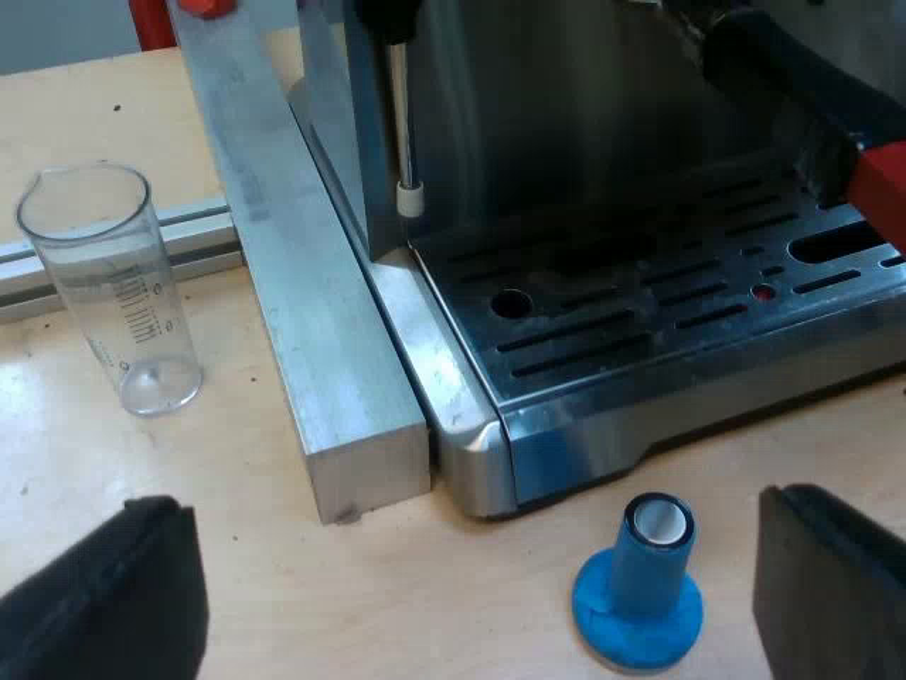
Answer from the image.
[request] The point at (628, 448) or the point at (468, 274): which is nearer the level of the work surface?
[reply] the point at (628, 448)
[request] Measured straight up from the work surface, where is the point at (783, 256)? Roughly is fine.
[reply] 6 centimeters
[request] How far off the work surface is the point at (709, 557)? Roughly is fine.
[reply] 0 centimeters
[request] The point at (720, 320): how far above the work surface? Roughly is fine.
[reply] 6 centimeters
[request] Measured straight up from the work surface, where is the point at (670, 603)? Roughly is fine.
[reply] 3 centimeters
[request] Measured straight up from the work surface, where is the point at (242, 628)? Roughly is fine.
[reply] 0 centimeters
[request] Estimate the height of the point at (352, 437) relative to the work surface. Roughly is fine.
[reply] 5 centimeters
